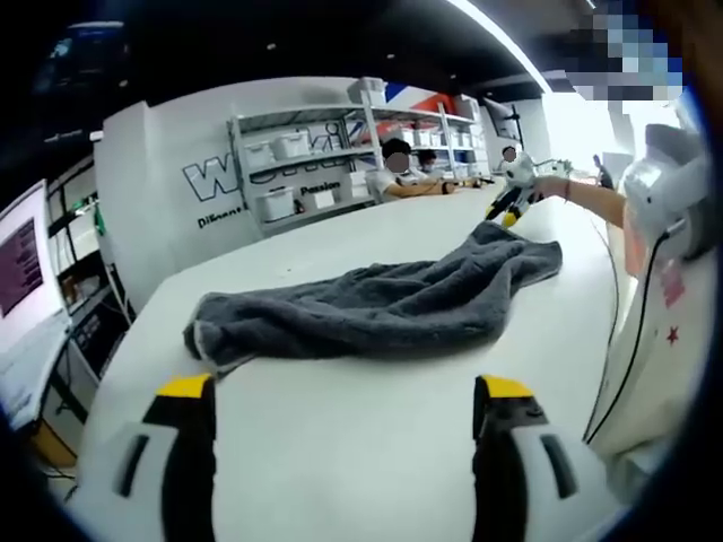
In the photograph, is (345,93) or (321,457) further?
(345,93)

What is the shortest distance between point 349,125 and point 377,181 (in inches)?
74.22

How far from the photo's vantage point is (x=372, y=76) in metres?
2.862

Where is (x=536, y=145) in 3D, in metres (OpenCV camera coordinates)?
(4.121, -2.852, 3.591)

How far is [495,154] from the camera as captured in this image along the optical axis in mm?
4097

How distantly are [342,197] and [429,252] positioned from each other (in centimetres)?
257.3

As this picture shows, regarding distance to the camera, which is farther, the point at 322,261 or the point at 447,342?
the point at 322,261

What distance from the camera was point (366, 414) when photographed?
0.173 m

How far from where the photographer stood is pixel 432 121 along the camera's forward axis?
3403 millimetres

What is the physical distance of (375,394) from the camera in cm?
19.2

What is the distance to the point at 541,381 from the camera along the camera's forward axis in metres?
0.145

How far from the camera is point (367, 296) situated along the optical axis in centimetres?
34.5

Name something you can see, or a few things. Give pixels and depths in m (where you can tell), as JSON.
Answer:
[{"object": "grey towel", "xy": [383, 306]}, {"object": "white table", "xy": [339, 452], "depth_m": 0.142}]

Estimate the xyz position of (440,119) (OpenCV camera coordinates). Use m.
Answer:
(1.473, -2.593, 3.251)

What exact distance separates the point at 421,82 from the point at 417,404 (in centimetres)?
489.2

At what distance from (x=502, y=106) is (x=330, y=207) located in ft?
6.674

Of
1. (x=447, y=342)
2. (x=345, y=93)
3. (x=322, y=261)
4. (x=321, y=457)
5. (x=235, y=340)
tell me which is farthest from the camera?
(x=345, y=93)

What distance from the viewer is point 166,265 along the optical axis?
78.80 inches
